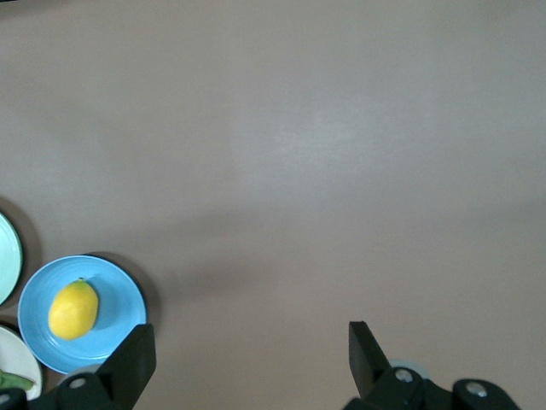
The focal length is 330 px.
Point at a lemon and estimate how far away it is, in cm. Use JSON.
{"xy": [74, 307], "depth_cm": 48.1}
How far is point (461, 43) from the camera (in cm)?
52.1
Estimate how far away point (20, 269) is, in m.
0.519
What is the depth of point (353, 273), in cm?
54.7
